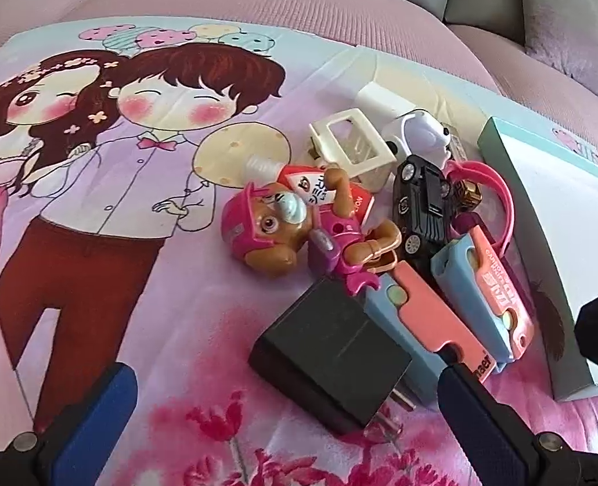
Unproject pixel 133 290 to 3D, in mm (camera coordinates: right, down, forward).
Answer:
(-75, 21, 149)

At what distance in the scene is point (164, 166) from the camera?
0.665 feet

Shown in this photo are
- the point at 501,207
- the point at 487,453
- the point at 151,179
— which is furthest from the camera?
the point at 501,207

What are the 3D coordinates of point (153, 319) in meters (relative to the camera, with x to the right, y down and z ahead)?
(-0.063, 0.033, 0.143)

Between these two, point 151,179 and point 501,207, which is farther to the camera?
point 501,207

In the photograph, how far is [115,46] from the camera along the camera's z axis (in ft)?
0.924

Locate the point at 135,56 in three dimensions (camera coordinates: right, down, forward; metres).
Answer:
(-0.147, -0.173, 0.270)

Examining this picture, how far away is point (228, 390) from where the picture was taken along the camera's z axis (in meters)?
0.132

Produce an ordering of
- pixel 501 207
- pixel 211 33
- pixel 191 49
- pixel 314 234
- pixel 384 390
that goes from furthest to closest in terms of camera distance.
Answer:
pixel 211 33, pixel 191 49, pixel 501 207, pixel 314 234, pixel 384 390

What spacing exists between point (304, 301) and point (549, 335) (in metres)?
0.155

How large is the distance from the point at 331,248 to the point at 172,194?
99 millimetres

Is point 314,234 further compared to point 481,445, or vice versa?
point 314,234

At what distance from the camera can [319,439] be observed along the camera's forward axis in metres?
0.125

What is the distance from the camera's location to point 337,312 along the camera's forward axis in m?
0.133

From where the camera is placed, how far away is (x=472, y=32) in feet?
2.445

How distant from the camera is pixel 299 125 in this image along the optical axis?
0.246 metres

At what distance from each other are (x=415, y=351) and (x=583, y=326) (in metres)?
0.075

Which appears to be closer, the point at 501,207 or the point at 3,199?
the point at 3,199

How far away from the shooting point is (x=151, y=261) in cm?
16.0

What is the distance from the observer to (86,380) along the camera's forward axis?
0.120 metres

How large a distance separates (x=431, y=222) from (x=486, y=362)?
0.262 ft

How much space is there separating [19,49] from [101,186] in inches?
12.24

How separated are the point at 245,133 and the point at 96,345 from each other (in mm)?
163
